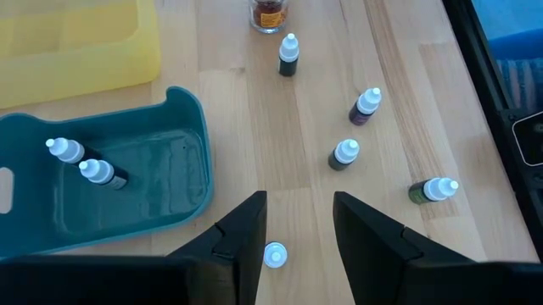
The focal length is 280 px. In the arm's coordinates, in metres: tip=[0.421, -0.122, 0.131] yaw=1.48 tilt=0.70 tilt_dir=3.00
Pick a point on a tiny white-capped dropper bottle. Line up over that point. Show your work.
Tiny white-capped dropper bottle: at (275, 253)
Where the gripper would land: (280, 230)
Offset right in the image ≈ -0.006 m
Offset up in the image ≈ -0.019 m
Image right, in the arm's axes = (cos(yaw), sin(yaw)) = (cos(1.48), sin(1.48)) = (0.091, 0.996)
Image up, in the arm's axes = (-sin(yaw), cos(yaw)) = (-0.996, 0.091)
Move = offset right · image right + offset up · image up = -0.006 · (0.091, 0.996) + (-0.019) · (-0.996, 0.091) = (0.018, -0.008) m
New position = tip + move = (0.421, -0.122) + (0.018, -0.008) = (0.439, -0.130) m
Distance to move = √(0.018² + (-0.008)²) = 0.01970 m
Lined up before moving (within 0.02 m)? 0.01970 < 0.02, so yes
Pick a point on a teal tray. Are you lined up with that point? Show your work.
Teal tray: at (183, 183)
Where the gripper would land: (280, 230)
Offset right in the image ≈ -0.085 m
Offset up in the image ≈ 0.040 m
Image right, in the arm's axes = (cos(yaw), sin(yaw)) = (cos(1.48), sin(1.48)) = (0.091, 0.996)
Image up, in the arm's axes = (-sin(yaw), cos(yaw)) = (-0.996, 0.091)
Move = offset right · image right + offset up · image up = -0.085 · (0.091, 0.996) + 0.040 · (-0.996, 0.091) = (-0.048, -0.081) m
New position = tip + move = (0.421, -0.122) + (-0.048, -0.081) = (0.373, -0.203) m
Distance to move = √((-0.048)² + (-0.081)²) = 0.094 m
Lined up (within 0.02 m)? 0.094 ≥ 0.02, so no
